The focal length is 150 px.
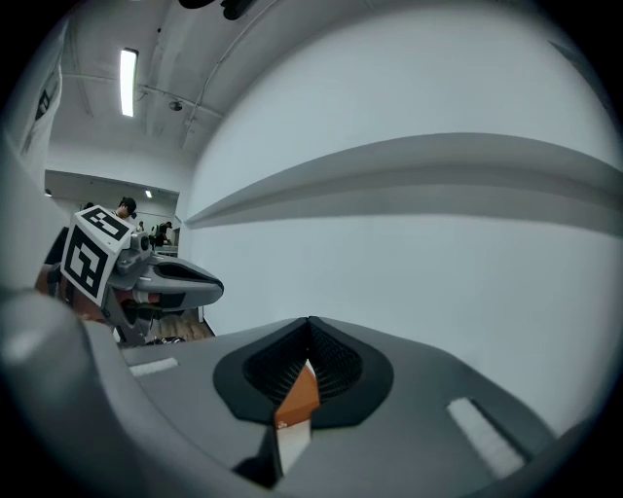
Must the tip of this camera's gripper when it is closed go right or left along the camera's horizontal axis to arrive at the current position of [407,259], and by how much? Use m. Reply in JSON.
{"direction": "right", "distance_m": 0.316}

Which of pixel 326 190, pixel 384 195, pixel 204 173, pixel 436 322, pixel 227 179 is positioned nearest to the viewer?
pixel 436 322

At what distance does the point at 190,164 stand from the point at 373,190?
397.2 cm

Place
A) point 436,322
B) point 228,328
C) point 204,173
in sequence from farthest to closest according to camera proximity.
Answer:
point 204,173 > point 228,328 > point 436,322

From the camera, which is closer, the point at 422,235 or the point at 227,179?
the point at 422,235

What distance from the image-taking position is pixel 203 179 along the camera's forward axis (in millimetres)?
1573

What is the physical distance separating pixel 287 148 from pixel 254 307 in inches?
37.14

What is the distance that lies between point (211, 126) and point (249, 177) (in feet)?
8.336

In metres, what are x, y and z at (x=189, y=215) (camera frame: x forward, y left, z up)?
(2.030, 2.050, 0.530)

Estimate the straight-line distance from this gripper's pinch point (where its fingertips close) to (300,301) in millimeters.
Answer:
607

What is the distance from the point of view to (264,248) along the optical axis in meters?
0.878

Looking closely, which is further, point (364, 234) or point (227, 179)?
point (227, 179)

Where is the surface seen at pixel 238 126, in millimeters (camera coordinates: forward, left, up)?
(1030, 654, 1086)

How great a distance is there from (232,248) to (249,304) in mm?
513

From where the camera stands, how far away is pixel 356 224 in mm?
539

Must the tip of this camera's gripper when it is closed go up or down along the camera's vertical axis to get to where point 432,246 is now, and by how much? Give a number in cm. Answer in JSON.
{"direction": "up", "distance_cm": 5.4}

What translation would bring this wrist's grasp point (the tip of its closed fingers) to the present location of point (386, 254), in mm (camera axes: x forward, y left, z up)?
(359, -263, 28)

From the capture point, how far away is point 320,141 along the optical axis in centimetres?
44.4

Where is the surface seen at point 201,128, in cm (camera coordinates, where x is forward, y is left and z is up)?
(186.7, 199.0, 215.3)

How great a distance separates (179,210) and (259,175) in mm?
3227

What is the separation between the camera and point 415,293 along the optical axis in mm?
398

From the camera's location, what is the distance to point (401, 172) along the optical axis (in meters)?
0.439

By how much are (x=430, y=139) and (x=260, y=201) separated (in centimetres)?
94.3

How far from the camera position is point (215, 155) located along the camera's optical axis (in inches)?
54.57

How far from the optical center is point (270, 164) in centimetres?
61.7

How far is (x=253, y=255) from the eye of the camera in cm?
94.8

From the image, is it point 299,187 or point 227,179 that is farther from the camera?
point 227,179
